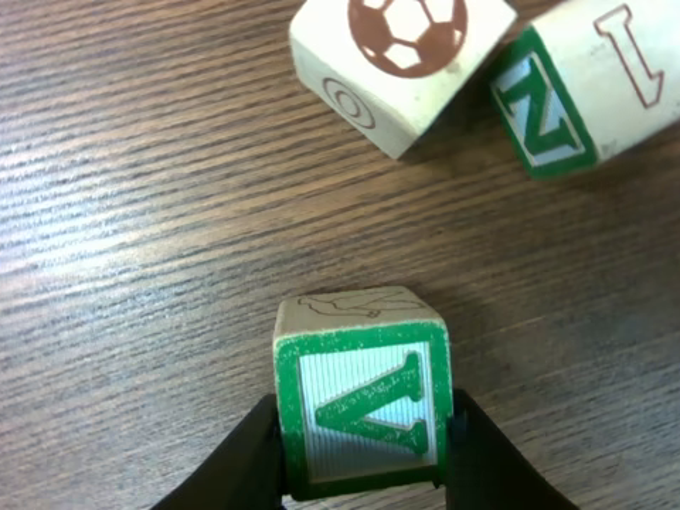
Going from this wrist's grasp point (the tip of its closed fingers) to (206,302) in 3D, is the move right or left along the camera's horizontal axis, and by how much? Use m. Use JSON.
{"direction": "left", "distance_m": 0.037}

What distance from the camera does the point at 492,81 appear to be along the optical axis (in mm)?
106

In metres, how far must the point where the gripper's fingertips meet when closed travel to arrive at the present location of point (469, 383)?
0.035

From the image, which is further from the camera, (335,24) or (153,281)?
(153,281)

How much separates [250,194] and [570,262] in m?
0.082

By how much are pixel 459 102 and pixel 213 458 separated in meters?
0.094

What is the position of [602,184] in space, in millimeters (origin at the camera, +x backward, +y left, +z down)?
(-114, -67, -18)

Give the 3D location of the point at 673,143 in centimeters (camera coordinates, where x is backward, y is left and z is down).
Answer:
(-11.3, -8.6, -2.9)

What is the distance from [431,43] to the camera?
0.081 metres

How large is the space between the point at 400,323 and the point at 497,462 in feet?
0.088

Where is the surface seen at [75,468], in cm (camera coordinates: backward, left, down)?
(-11.4, 6.4, 5.2)

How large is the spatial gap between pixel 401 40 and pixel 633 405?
0.356 ft

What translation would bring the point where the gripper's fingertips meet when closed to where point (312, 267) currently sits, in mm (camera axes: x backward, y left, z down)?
(-18, 11, -31)

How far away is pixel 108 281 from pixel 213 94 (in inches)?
2.02

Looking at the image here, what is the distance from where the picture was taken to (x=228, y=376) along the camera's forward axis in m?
0.114

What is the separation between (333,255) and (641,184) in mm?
81

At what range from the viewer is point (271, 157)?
112 mm

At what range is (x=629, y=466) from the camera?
0.384ft

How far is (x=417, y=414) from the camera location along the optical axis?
0.080m

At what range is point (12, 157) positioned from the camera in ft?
0.364

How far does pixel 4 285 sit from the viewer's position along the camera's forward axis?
11.2 cm

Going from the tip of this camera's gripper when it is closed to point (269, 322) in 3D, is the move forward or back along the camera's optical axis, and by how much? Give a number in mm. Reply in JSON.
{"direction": "forward", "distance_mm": 19}

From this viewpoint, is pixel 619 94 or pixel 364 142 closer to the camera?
pixel 619 94

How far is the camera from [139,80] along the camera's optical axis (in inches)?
4.36
